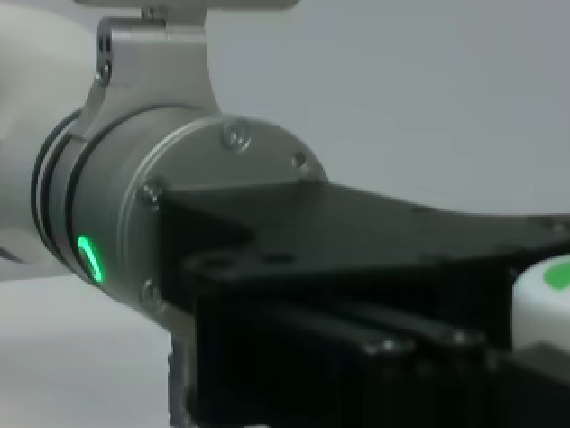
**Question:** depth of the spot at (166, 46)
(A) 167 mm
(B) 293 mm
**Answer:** B

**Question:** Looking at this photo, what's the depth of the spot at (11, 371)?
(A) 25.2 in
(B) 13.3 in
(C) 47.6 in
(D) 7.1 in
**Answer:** A

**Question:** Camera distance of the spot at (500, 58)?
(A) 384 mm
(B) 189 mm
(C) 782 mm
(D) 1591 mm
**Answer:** C

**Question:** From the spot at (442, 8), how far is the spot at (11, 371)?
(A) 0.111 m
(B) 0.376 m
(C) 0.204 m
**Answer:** B

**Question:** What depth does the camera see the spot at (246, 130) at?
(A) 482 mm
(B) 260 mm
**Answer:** B

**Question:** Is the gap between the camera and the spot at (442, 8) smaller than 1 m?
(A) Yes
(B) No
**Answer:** A

